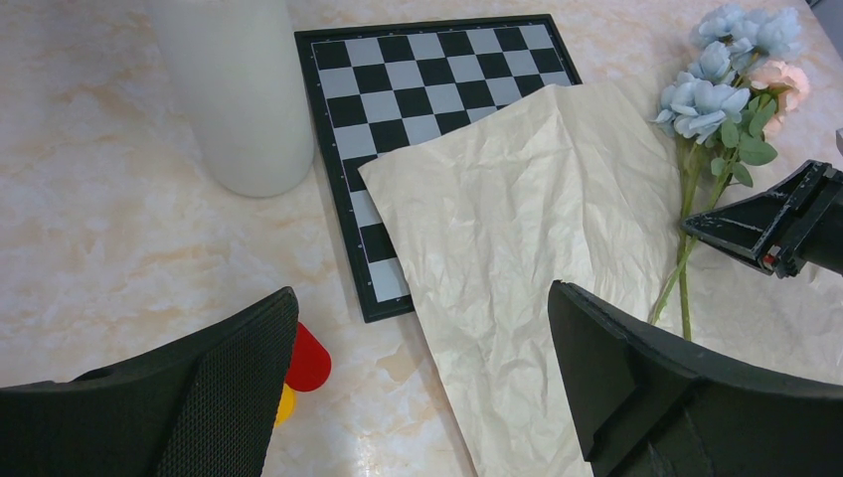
(1) To centre the white vase in view, should the wrist camera pan right or left?
A) left
B) right
Solution: A
(2) From the camera's point of view, which way should the gripper move to reach the white vase, left or right?
A) left
B) right
Solution: A
